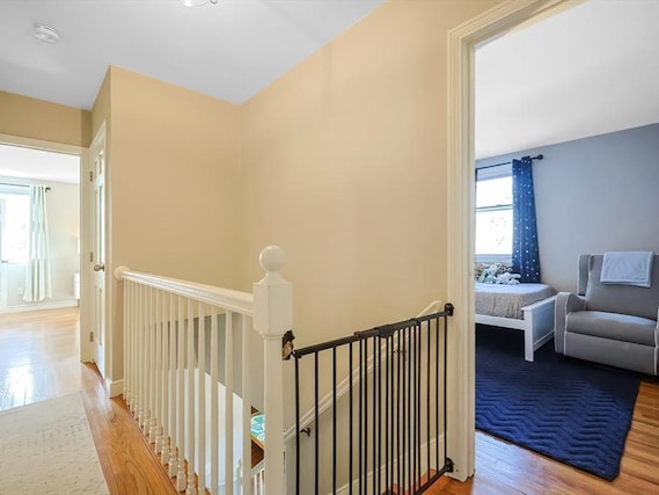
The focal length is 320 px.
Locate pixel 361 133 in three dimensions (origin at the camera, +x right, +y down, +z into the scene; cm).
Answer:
(19, -68, 192)

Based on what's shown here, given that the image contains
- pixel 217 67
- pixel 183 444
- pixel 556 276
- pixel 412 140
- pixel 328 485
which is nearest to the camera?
pixel 183 444

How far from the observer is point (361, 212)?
192 centimetres

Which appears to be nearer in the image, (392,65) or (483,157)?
(392,65)

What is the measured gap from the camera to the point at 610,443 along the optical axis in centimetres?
187

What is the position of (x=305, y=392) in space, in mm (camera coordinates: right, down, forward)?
(-182, 1050, 2307)

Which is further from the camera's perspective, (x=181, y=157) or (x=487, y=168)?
(x=487, y=168)

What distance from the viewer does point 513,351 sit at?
3.52m

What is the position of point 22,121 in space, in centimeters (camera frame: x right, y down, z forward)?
(-267, -110, 266)

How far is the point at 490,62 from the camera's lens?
2.44 meters

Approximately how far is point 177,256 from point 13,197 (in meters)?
4.98

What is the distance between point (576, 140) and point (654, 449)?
368 cm

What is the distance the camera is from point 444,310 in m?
1.49

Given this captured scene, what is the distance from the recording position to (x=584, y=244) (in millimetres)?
4120

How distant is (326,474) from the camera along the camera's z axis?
2052 millimetres

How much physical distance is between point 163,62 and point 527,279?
4.85m

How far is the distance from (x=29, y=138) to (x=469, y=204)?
11.6 feet

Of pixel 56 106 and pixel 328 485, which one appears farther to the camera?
pixel 56 106

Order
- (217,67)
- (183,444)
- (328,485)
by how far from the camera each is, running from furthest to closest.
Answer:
1. (217,67)
2. (328,485)
3. (183,444)

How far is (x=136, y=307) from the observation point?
1988 mm

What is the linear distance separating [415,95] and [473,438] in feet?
5.52

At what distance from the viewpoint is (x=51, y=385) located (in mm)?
2453

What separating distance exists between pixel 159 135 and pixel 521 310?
12.4 ft
